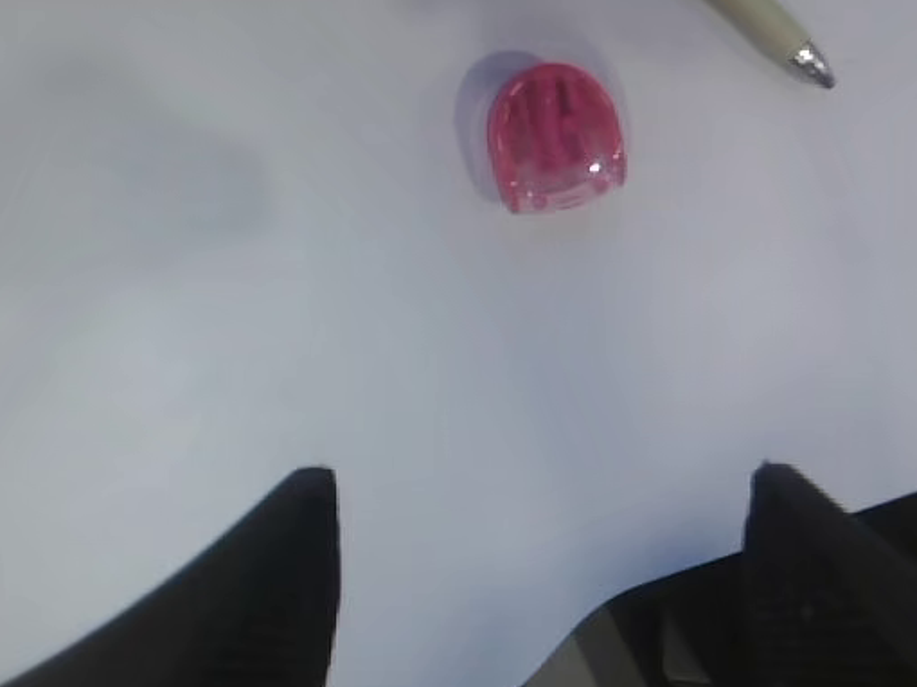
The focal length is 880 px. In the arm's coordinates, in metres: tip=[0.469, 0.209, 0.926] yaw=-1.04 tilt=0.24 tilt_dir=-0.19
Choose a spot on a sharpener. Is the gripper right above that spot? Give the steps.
Sharpener: pixel (556, 135)
Where the gripper would land: (458, 309)
Gap right in the picture ~ 0.025 m
Gap up in the picture ~ 0.051 m
Picture right, in the arm's axes = (cos(yaw), sin(yaw)) = (cos(-1.04), sin(-1.04)) = (0.506, -0.862)
Picture up, in the arm's axes = (-sin(yaw), cos(yaw)) = (0.862, 0.506)
Move = gap right * picture right + gap up * picture up = 0.025 * (0.506, -0.862) + 0.051 * (0.862, 0.506) = (0.057, 0.004) m
New position = tip + move = (0.469, 0.209) + (0.057, 0.004) = (0.526, 0.213) m
Length of the move = sqrt(0.057**2 + 0.004**2) = 0.057 m
Lined up (within 0.02 m)? 0.057 >= 0.02, so no
